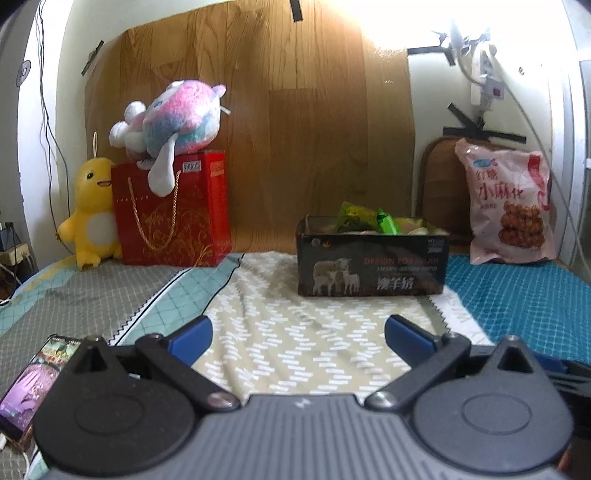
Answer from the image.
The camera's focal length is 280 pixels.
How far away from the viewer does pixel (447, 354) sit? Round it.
Depth: 8 cm.
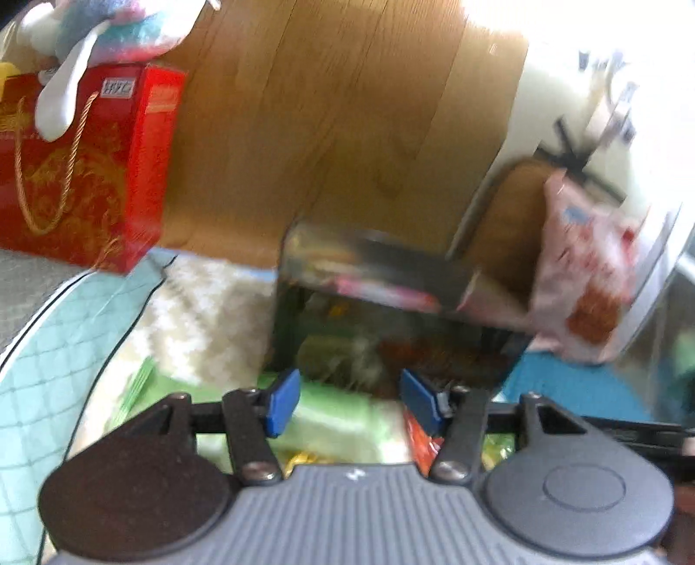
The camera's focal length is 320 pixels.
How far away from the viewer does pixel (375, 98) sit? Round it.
Depth: 29 cm.
